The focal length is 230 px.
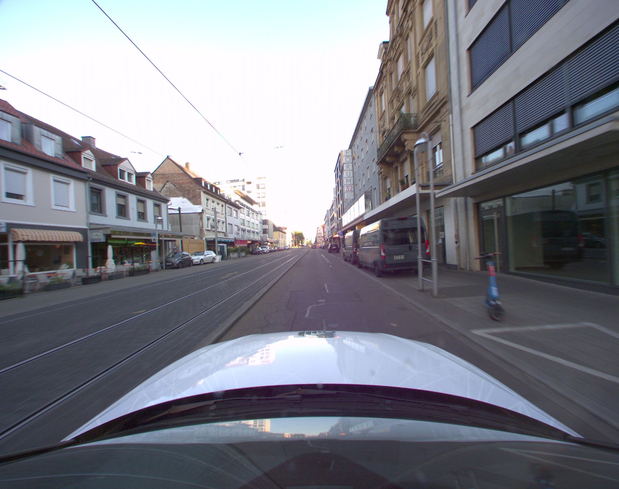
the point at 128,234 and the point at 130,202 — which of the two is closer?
the point at 128,234

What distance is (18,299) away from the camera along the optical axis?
907 cm

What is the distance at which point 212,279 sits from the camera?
35.0ft

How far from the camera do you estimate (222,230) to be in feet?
139

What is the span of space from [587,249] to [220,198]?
42468 mm

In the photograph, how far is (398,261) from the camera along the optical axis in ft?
30.8

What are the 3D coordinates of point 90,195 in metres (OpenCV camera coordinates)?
(-16.66, -3.52, 17.25)

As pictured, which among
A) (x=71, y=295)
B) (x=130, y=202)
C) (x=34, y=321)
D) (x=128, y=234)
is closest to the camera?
(x=34, y=321)

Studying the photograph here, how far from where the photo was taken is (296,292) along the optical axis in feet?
24.5

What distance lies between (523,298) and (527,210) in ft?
20.6

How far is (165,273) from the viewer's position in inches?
631

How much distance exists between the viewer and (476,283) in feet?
24.2

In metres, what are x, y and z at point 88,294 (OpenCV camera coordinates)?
(-8.63, 1.96, 8.87)

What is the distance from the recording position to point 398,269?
30.7 feet

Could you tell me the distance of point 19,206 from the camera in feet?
42.7

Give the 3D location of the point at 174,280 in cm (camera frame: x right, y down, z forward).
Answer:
(-680, 179, 1134)

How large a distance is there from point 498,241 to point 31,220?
2377 cm

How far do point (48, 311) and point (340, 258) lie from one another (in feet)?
63.7

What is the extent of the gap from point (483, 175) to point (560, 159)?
5.46 feet

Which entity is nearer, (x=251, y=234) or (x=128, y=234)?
(x=128, y=234)

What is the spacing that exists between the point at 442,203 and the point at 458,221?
1463mm

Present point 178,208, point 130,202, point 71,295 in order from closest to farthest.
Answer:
1. point 71,295
2. point 130,202
3. point 178,208

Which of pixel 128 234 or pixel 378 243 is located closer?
pixel 378 243
